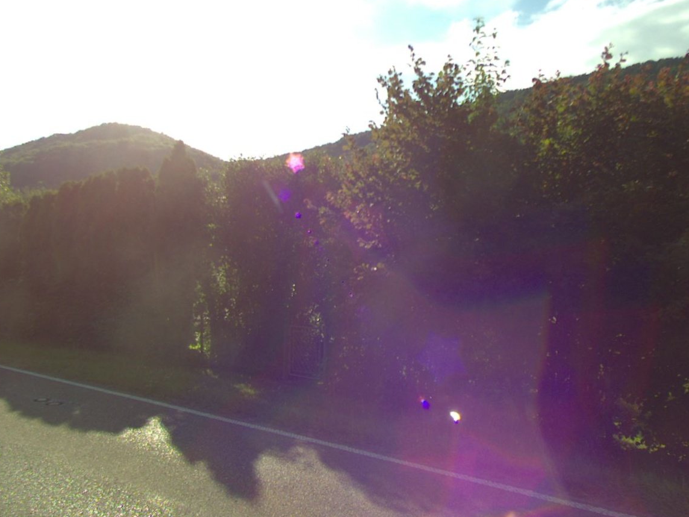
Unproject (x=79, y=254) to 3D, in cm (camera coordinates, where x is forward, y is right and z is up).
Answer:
(1494, -665, 10)

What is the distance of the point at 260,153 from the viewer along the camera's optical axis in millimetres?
11808

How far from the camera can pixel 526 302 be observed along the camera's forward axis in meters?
7.02

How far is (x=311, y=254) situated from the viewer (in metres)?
11.0

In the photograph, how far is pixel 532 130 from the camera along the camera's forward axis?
8.58 metres

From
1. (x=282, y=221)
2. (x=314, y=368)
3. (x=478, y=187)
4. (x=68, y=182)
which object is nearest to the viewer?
(x=478, y=187)

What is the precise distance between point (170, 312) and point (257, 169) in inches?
165

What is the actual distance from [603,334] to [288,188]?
225 inches

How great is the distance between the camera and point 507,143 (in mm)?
7357

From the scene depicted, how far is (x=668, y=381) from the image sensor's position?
7.88 m

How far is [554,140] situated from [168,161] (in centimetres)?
853

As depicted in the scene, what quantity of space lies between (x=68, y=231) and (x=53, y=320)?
316 cm

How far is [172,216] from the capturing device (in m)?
13.5

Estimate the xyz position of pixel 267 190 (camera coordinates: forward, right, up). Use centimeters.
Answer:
(1089, -139, 121)

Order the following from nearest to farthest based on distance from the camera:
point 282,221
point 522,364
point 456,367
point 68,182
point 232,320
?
point 522,364
point 456,367
point 282,221
point 232,320
point 68,182

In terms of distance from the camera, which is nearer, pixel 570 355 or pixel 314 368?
pixel 570 355

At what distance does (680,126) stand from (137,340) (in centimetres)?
1222

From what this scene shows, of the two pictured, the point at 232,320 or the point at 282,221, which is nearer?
the point at 282,221

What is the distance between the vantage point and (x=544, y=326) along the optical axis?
7.85 m

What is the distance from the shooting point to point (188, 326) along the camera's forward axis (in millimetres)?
13697

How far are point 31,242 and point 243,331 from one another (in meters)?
9.00

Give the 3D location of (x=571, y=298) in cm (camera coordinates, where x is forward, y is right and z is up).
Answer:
(789, 295, -51)

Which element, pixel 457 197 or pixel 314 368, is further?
pixel 314 368
